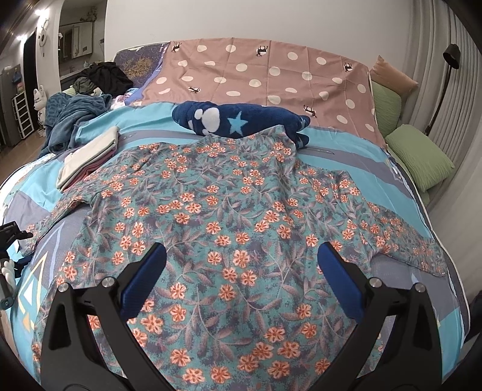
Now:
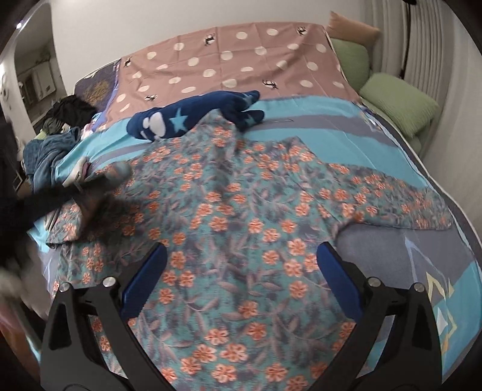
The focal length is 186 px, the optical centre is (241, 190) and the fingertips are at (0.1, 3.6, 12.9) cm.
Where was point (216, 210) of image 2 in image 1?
[282, 220]
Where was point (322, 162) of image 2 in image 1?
[364, 199]
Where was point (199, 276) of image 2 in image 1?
[261, 277]
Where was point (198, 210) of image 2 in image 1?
[266, 215]
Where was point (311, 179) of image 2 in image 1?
[356, 211]
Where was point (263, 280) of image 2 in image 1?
[316, 287]
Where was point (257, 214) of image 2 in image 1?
[313, 230]
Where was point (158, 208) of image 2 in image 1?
[217, 203]
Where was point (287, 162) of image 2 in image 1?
[335, 191]
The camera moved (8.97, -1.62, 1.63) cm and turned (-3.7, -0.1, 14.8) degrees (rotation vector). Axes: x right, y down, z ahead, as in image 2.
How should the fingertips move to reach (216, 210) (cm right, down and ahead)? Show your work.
In image 1: (282, 220)
Lens distortion: small
With the camera's turn undone = (282, 220) rotated by (3.7, 0.1, -14.8) degrees = (287, 197)
Parallax in x = 287 - 216 = 71 px
Pixels from centre = 287 - 241 = 46 px
Depth = (focal length * move right - pixels from centre * move ahead) / parallax = (186 * 8.97 - 46 * 1.63) / 71 = (1668.42 - 74.98) / 71 = 1593.44 / 71 = 22.4 cm
Right of the camera = (x - centre x) * depth / focal length = (216 - 241) * 22.4 / 186 = -3.0 cm
Down from the camera = (y - centre y) * depth / focal length = (210 - 190) * 22.4 / 186 = 2.4 cm
From the fingertips = (right, down, depth) - fingertips = (-3.0, 2.4, 22.4) - (0.1, 3.6, 12.9) = (-3.1, -1.2, 9.5) cm
Between the fingers? no
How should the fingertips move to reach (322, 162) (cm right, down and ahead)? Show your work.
In image 1: (364, 199)
Lens distortion: too large to triangulate
Depth: about 24.6 cm
Right of the camera: about 11.6 cm
Down from the camera: about -4.0 cm
From the fingertips = (right, down, depth) - fingertips = (11.6, -4.0, 24.6) - (0.1, 3.6, 12.9) = (11.5, -7.6, 11.7) cm
Between the fingers? no
